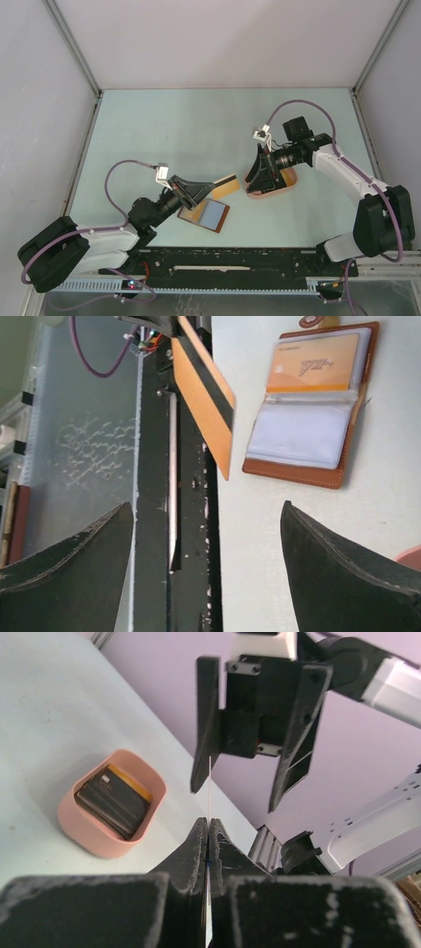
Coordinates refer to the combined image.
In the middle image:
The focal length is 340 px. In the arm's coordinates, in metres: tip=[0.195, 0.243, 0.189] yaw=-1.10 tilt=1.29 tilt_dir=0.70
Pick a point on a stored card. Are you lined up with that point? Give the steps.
Stored card: pixel (312, 362)
Going straight down, the gripper lands at: (340, 548)
Gap right in the picture ≈ -0.001 m
Gap up in the picture ≈ 0.173 m
Picture right, in the arm's axes = (cos(yaw), sin(yaw)) = (cos(-1.10), sin(-1.10)) = (0.454, -0.891)
Picture up, in the arm's axes = (-sin(yaw), cos(yaw)) = (0.891, 0.454)
Move = gap right * picture right + gap up * picture up = -0.001 * (0.454, -0.891) + 0.173 * (0.891, 0.454) = (0.154, 0.079) m
Target = tip + move = (0.195, 0.243) + (0.154, 0.079) = (0.349, 0.322) m
Distance to move = sqrt(0.154^2 + 0.079^2) = 0.173 m
Lined up (within 0.02 m)? 0.173 >= 0.02, so no
